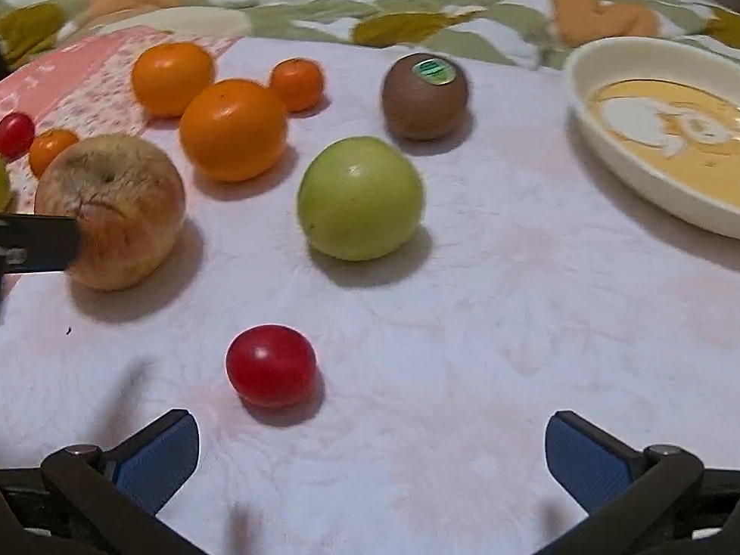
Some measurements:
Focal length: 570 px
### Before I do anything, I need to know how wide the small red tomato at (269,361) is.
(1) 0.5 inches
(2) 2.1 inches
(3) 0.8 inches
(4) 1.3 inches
(4) 1.3 inches

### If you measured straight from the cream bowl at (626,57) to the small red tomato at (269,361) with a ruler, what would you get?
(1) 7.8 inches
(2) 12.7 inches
(2) 12.7 inches

